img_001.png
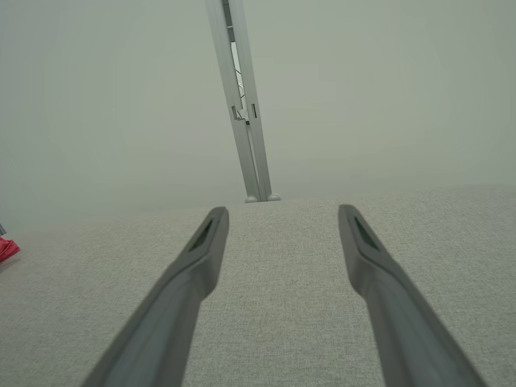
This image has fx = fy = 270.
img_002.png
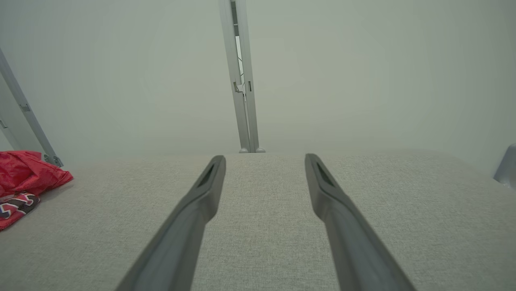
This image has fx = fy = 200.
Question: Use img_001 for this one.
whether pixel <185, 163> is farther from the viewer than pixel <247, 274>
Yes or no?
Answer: yes

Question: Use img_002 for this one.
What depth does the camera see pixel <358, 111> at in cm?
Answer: Its depth is about 68.6cm.

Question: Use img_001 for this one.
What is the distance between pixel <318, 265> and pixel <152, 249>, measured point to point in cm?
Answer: Around 24.0cm.

